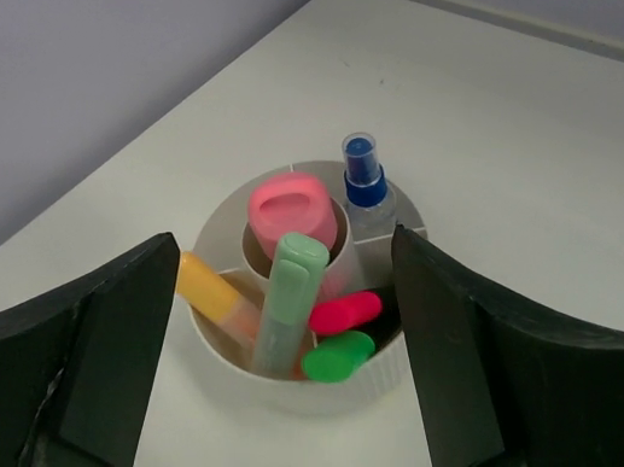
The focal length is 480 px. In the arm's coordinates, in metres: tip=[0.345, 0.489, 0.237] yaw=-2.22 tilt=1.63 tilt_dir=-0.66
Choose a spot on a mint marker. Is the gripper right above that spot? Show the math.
Mint marker: pixel (302, 258)
Spot straight below the gripper: (335, 365)
Offset right in the picture ≈ -0.004 m
Offset up in the picture ≈ 0.026 m
Picture right, in the arm's axes = (cos(yaw), sin(yaw)) = (cos(-2.22), sin(-2.22)) = (-0.605, -0.797)
Picture up, in the arm's axes = (-sin(yaw), cos(yaw)) = (0.797, -0.605)
Move = offset right · picture right + offset up · picture up = -0.004 · (-0.605, -0.797) + 0.026 · (0.797, -0.605) = (0.023, -0.013) m
New position = tip + move = (0.345, 0.489) + (0.023, -0.013) = (0.368, 0.476) m
Length of the move = √(0.023² + (-0.013)²) = 0.026 m
Lined up (within 0.02 m)? 0.026 ≥ 0.02, so no
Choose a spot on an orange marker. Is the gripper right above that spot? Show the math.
Orange marker: pixel (208, 292)
Spot straight below the gripper: (335, 365)
Offset right in the picture ≈ -0.070 m
Offset up in the picture ≈ 0.049 m
Picture right, in the arm's axes = (cos(yaw), sin(yaw)) = (cos(-2.22), sin(-2.22)) = (-0.605, -0.797)
Picture up, in the arm's axes = (-sin(yaw), cos(yaw)) = (0.797, -0.605)
Move = offset right · picture right + offset up · picture up = -0.070 · (-0.605, -0.797) + 0.049 · (0.797, -0.605) = (0.081, 0.026) m
New position = tip + move = (0.345, 0.489) + (0.081, 0.026) = (0.426, 0.515) m
Length of the move = √(0.081² + 0.026²) = 0.085 m
Lined up (within 0.02 m)? 0.085 ≥ 0.02, so no
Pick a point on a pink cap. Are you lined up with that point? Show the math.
Pink cap: pixel (291, 202)
Spot straight below the gripper: (335, 365)
Offset right in the picture ≈ -0.010 m
Offset up in the picture ≈ 0.059 m
Picture right, in the arm's axes = (cos(yaw), sin(yaw)) = (cos(-2.22), sin(-2.22)) = (-0.605, -0.797)
Picture up, in the arm's axes = (-sin(yaw), cos(yaw)) = (0.797, -0.605)
Move = offset right · picture right + offset up · picture up = -0.010 · (-0.605, -0.797) + 0.059 · (0.797, -0.605) = (0.053, -0.028) m
New position = tip + move = (0.345, 0.489) + (0.053, -0.028) = (0.398, 0.461) m
Length of the move = √(0.053² + (-0.028)²) = 0.060 m
Lined up (within 0.02 m)? 0.060 ≥ 0.02, so no
